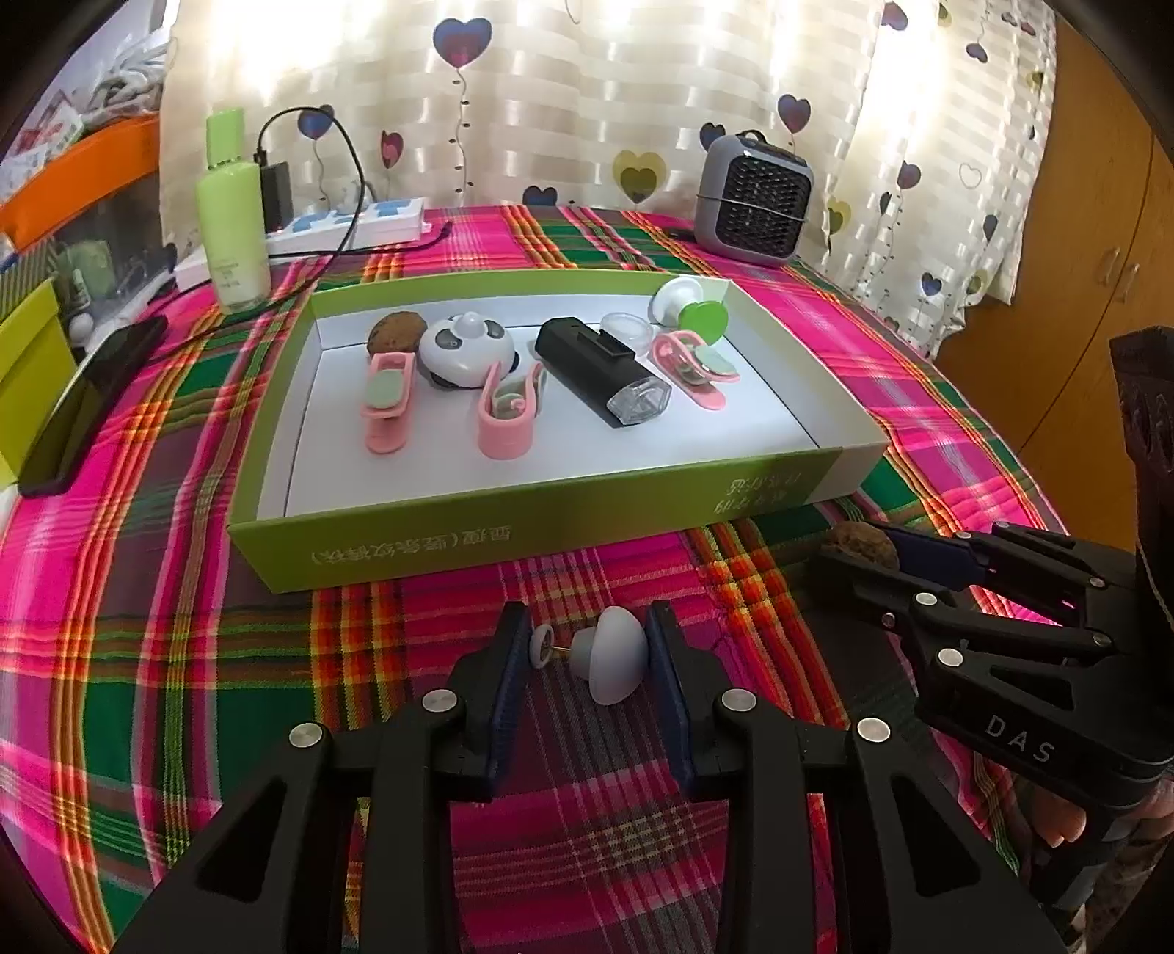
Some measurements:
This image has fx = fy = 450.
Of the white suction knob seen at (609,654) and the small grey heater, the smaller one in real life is the white suction knob.
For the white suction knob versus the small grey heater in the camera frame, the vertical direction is down.
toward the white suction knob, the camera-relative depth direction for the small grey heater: closer
